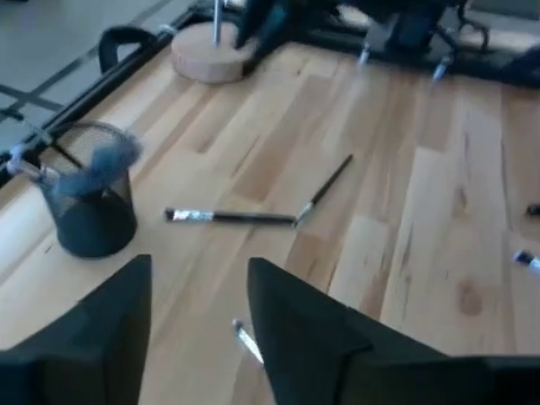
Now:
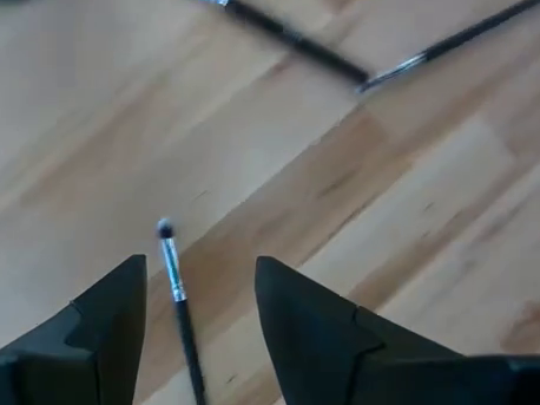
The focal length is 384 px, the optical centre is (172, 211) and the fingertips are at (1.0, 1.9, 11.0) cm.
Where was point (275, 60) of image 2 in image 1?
[247, 230]
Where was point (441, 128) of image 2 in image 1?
[343, 225]
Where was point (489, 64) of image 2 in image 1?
[344, 193]
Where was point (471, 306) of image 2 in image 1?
[427, 299]
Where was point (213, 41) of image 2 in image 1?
[216, 234]
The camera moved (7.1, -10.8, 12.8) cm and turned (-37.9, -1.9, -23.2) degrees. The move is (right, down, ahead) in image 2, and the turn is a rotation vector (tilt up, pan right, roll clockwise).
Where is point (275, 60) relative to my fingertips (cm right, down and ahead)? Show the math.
Same point in image 1: (247, 230)
Lens distortion: small
With the camera's turn undone = (247, 230) rotated by (37.9, 1.9, 23.2) degrees = (318, -9)
Disparity in y = -9 - 60 = -69 px
Pixels from centre = -9 - 211 = -220 px
Depth = (focal length · move down - pixels from centre · move ahead) / disparity = (384 · (-10.8) - (-220) · 12.8) / (-69) = (-4147.2 - (-2816)) / (-69) = -1331.2 / (-69) = 19.3 cm
Right of the camera = (x - centre x) · depth / focal length = (275 - 172) · 19.3 / 384 = 5.2 cm
Down from the camera = (y - centre y) · depth / focal length = (60 - 211) · 19.3 / 384 = -7.6 cm
Offset = (right, down, depth) - fingertips = (5.2, -7.6, 19.3) - (1.0, 1.9, 11.0) = (4.2, -9.5, 8.3) cm
If I closed now, would that point be between the fingertips? no
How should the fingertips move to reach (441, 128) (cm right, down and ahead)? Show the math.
Same point in image 1: (343, 225)
Lens distortion: small
With the camera's turn undone = (343, 225) rotated by (37.9, 1.9, 23.2) degrees = (421, 33)
Disparity in y = 33 - 128 = -95 px
Pixels from centre = 33 - 211 = -178 px
Depth = (focal length · move down - pixels from centre · move ahead) / disparity = (384 · (-10.8) - (-178) · 12.8) / (-95) = (-4147.2 - (-2278.4)) / (-95) = -1868.8 / (-95) = 19.7 cm
Right of the camera ≈ 14.0 cm
Down from the camera ≈ -4.3 cm
Offset = (right, down, depth) - fingertips = (14.0, -4.3, 19.7) - (1.0, 1.9, 11.0) = (13.0, -6.2, 8.7) cm
If I closed now, would that point be between the fingertips? no
